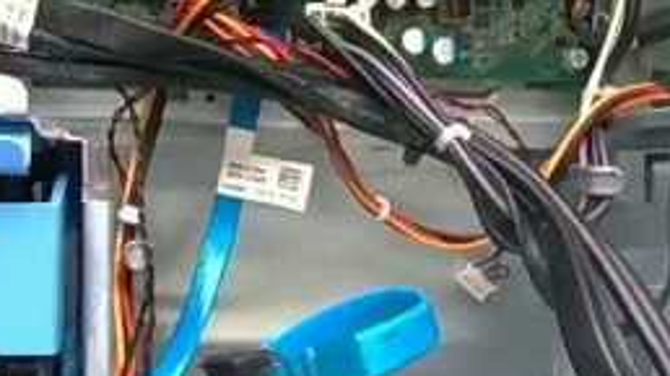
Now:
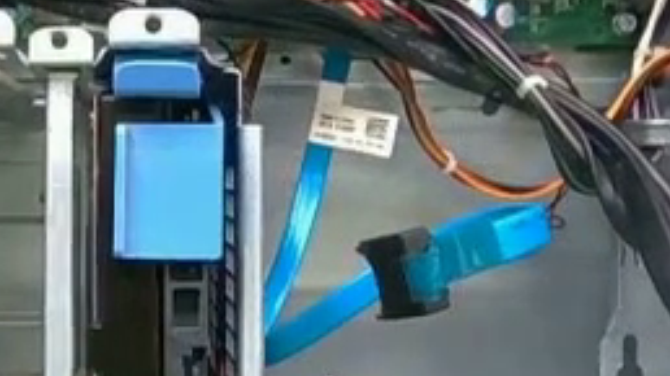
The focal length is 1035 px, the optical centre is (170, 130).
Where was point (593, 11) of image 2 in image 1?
[541, 45]
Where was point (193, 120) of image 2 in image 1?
[31, 196]
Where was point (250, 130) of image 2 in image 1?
[96, 206]
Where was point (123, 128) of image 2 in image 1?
out of view
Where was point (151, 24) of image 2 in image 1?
out of view
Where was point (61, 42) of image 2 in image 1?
out of view
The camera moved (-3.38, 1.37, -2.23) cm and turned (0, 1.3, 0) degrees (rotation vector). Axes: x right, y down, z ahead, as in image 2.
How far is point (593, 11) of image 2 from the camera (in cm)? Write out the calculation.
In image 1: (541, 45)
Lens distortion: small
Corrected for the turn = (541, 45) rotated by (0, -1.3, 0) degrees = (515, 46)
Disparity in x = 515 - 593 = -78 px
Pixels from centre = 515 - 170 = 345 px
Depth = (focal length · move right - pixels from centre · move ahead) / disparity = (1035 · (-3.38) - 345 · (-2.23)) / (-78) = (-3498.3 - (-769.35)) / (-78) = -2728.95 / (-78) = 35.0 cm
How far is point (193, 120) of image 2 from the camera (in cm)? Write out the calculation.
In image 1: (31, 196)
Lens distortion: small
Corrected for the turn = (31, 196) rotated by (0, -1.3, 0) degrees = (7, 196)
Disparity in x = 7 - 193 = -186 px
Pixels from centre = 7 - 170 = -163 px
Depth = (focal length · move right - pixels from centre · move ahead) / disparity = (1035 · (-3.38) - (-163) · (-2.23)) / (-186) = (-3498.3 - 363.49) / (-186) = -3861.79 / (-186) = 20.8 cm
